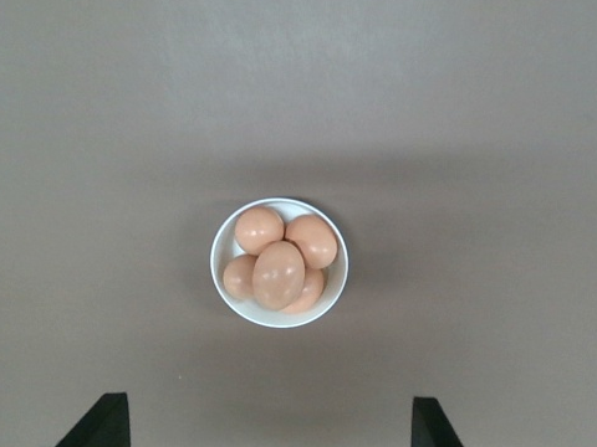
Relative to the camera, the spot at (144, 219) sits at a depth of 45.9 cm.
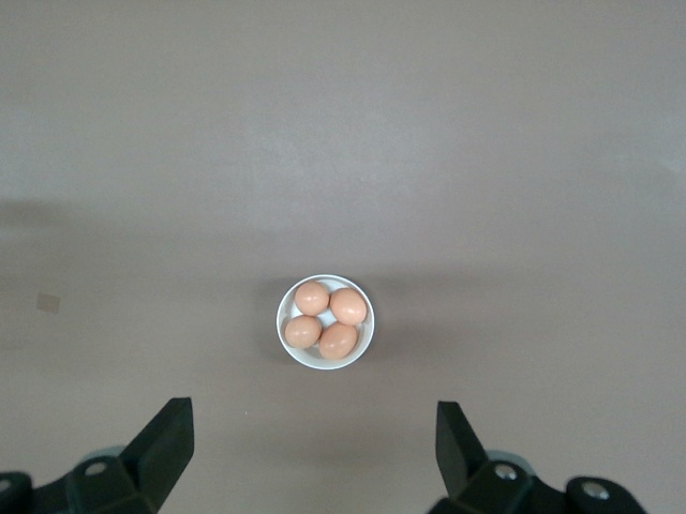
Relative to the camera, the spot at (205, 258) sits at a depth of 54.4 cm.
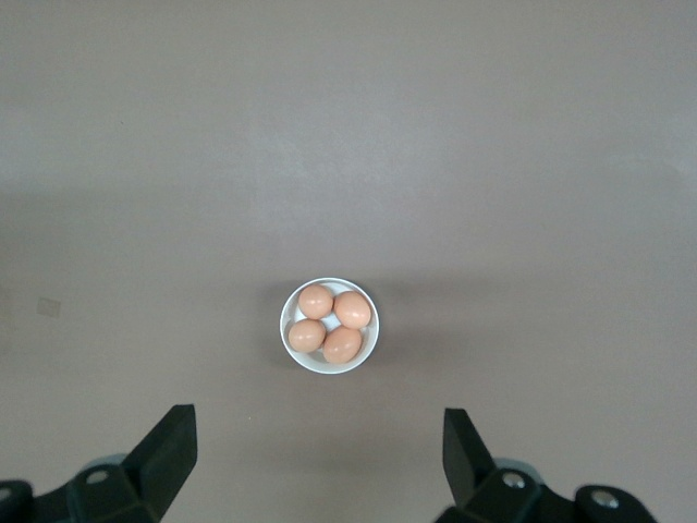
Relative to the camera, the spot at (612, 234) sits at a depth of 54.3 cm.
